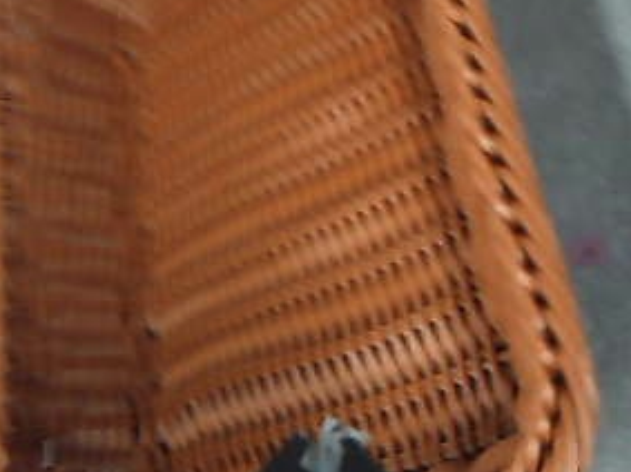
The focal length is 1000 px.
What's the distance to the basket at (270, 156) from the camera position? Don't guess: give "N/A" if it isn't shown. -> In camera coordinates, the basket at (270, 156) has a depth of 355 millimetres.
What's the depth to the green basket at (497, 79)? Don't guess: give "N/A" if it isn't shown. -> N/A
